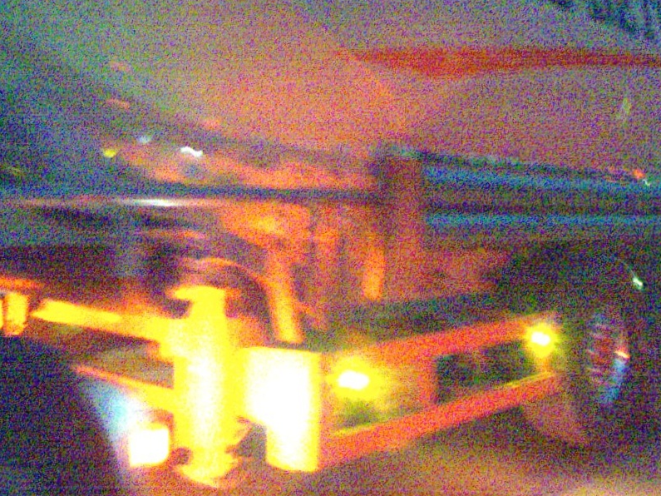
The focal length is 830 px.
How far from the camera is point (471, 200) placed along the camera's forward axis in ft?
13.9

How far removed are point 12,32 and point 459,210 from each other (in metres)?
2.22

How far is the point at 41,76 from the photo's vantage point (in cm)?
294

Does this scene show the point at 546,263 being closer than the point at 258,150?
No

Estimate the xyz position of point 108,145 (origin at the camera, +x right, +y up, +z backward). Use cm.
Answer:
(-81, 36, -294)

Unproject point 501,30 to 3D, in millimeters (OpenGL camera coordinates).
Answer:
(819, 1026, -4242)

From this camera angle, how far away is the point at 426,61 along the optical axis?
12.5ft

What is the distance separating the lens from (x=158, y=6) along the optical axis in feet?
9.40

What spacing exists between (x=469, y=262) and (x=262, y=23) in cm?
256

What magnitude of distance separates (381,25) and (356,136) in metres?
0.46

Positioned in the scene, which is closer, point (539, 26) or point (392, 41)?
point (392, 41)

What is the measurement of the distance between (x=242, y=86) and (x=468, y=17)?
4.32ft

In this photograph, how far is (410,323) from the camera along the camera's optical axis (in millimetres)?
6424

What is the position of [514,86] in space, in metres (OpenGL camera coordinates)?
(0.93, 0.81, -4.51)

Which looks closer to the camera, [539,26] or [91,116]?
[91,116]

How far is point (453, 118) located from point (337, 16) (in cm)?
112

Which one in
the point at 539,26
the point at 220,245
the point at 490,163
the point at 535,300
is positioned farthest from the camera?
the point at 535,300

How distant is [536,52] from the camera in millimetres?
4568

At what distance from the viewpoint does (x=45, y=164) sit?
2.91 metres

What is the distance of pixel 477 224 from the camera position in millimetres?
4176

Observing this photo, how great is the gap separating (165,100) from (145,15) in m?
0.39

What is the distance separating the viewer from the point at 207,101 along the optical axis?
3.21m

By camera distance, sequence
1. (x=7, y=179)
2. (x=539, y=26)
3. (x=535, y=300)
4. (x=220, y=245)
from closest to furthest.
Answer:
(x=7, y=179), (x=220, y=245), (x=539, y=26), (x=535, y=300)
